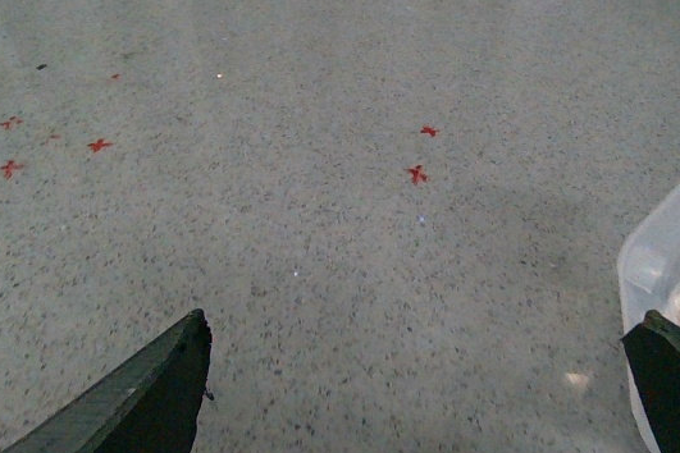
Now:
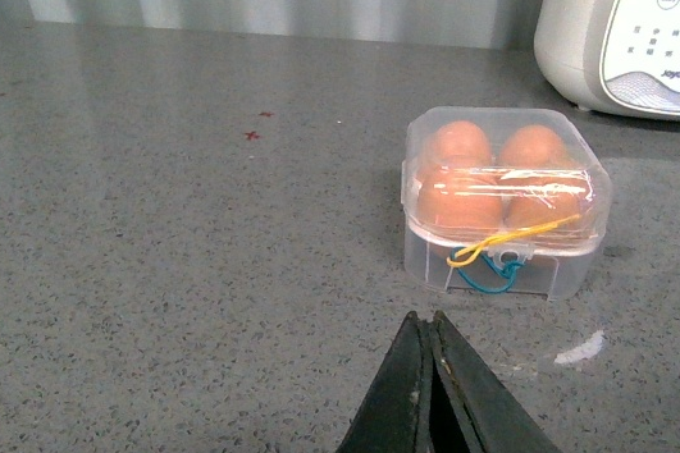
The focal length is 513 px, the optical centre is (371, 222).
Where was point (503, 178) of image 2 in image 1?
out of view
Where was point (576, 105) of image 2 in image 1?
out of view
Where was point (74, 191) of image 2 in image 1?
[212, 272]
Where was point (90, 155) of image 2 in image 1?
[222, 199]
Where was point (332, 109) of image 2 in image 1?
[510, 123]
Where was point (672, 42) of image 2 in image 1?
out of view
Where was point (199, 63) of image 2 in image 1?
[331, 22]
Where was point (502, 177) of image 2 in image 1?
out of view
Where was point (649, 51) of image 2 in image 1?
out of view
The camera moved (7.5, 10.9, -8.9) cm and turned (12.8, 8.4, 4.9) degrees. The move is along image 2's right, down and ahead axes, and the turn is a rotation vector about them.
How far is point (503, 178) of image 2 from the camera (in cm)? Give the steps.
In image 1: out of view, so can't triangulate
Depth ≈ 24.1 cm
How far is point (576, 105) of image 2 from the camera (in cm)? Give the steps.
In image 1: out of view, so can't triangulate
Depth ≈ 50.1 cm
